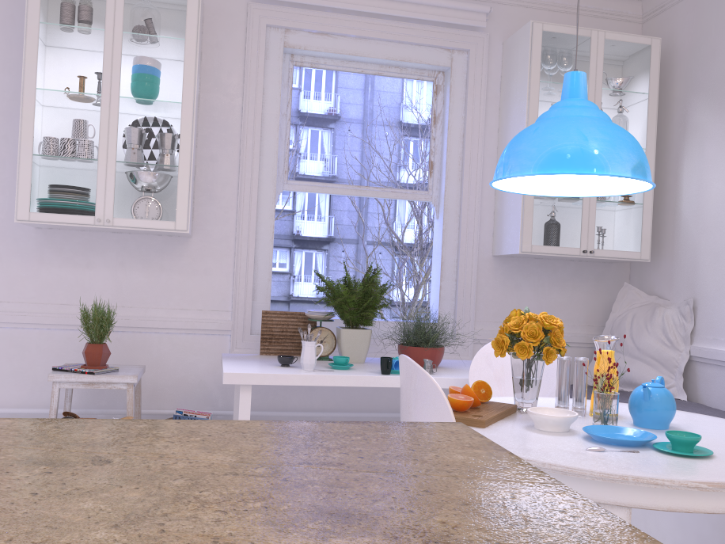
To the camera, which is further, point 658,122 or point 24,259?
point 658,122

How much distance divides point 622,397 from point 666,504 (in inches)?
90.0

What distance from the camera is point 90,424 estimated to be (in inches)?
34.1

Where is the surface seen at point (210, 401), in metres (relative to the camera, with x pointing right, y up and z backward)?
(-0.86, -0.73, -3.96)

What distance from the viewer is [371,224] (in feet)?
24.9

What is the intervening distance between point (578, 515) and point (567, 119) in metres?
1.95

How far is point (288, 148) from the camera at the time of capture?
4194mm

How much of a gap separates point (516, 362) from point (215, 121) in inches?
94.8

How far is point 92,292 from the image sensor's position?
3829 millimetres

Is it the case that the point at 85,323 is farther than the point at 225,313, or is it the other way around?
the point at 225,313

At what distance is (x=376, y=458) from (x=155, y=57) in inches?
126

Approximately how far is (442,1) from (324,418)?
253cm

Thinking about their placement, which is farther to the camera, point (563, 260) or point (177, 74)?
point (563, 260)

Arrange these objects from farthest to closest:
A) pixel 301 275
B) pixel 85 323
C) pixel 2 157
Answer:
pixel 301 275, pixel 2 157, pixel 85 323

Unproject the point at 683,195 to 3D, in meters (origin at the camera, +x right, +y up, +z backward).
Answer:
(1.84, 0.44, -4.03)

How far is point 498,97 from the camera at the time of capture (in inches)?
170

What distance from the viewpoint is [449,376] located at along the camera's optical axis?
127 inches

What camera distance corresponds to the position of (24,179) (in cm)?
339

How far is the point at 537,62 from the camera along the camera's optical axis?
13.0ft

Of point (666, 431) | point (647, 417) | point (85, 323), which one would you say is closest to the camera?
point (666, 431)

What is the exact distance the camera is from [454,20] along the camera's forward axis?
4164 millimetres

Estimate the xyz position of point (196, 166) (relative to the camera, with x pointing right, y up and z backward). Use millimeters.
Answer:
(-931, 591, -3947)

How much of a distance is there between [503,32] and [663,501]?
3.40m
